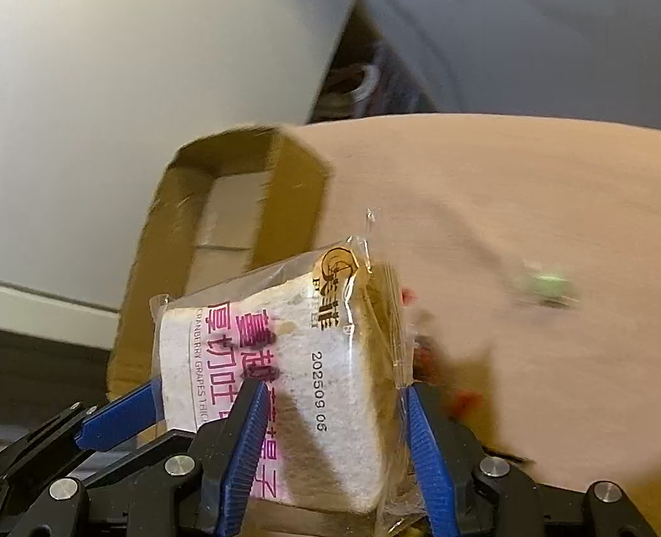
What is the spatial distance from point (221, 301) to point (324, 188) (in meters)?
0.174

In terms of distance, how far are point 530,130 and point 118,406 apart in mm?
264

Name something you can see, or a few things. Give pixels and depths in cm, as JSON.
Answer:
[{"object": "box", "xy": [232, 219], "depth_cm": 35.0}, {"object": "tan cloth", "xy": [618, 302], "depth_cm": 15.9}]

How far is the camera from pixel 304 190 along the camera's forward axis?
27.4 centimetres

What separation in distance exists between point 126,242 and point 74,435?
269 millimetres

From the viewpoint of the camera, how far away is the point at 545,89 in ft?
2.069

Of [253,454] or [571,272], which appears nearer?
[253,454]

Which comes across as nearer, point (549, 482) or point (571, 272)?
point (549, 482)

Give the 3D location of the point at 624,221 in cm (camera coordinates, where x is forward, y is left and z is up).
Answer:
(16.5, -15.3, 2.7)

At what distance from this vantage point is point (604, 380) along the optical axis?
0.503 ft

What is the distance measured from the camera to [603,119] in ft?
2.037

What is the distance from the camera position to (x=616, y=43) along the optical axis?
0.432m

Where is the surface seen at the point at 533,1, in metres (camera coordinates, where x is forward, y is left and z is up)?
(0.446, -0.308, 0.414)

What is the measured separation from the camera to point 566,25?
45.8 centimetres

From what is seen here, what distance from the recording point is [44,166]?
0.944ft

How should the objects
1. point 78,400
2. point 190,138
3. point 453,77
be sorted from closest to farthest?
point 190,138
point 78,400
point 453,77

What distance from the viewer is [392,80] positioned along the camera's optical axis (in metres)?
0.719

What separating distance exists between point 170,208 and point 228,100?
163mm
